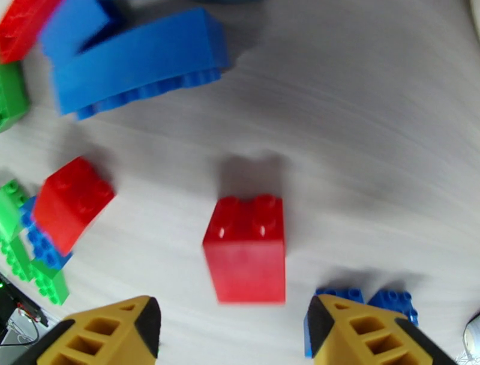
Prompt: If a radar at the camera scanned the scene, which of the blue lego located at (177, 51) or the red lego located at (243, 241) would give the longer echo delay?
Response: the red lego

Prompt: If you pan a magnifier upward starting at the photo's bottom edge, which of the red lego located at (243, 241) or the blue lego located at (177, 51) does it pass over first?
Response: the red lego

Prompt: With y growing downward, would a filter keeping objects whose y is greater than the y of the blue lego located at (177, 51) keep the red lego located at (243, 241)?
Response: yes

